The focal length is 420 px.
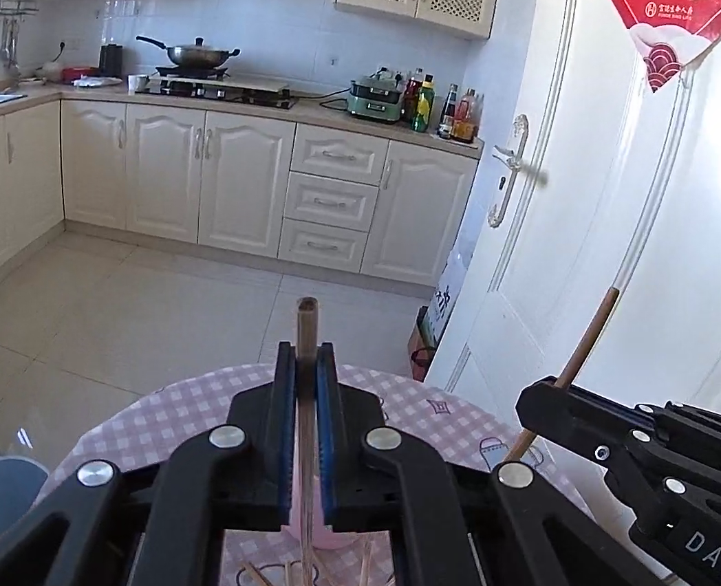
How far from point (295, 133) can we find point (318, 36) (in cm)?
70.1

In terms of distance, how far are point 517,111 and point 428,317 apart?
885 millimetres

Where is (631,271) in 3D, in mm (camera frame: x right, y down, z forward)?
(387, -20, 515)

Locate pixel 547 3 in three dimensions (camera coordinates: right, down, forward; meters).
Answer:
(0.400, -0.558, 0.645)

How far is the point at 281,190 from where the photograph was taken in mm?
1826

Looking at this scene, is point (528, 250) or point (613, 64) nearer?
point (613, 64)

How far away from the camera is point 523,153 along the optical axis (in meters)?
0.782

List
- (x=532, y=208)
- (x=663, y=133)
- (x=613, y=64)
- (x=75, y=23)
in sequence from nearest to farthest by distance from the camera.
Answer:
(x=663, y=133)
(x=613, y=64)
(x=532, y=208)
(x=75, y=23)

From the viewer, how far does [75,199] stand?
1.809 m

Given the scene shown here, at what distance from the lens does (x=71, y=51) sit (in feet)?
5.987

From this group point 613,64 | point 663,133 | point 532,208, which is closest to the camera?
point 663,133

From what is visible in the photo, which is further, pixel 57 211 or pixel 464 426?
pixel 57 211

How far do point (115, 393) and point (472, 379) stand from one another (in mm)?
1070

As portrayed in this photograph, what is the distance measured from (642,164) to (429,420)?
45.0 cm

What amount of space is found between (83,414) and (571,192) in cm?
138.4

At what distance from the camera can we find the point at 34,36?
5.254 ft

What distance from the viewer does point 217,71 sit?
72.96 inches

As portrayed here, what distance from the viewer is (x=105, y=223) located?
1.894m

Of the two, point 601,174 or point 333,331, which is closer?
point 601,174

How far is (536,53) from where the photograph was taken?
2.338 feet

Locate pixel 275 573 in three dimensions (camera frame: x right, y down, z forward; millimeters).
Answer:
(-61, 235, 291)

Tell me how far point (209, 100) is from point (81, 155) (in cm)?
74.3

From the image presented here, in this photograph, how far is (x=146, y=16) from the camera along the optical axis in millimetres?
1778
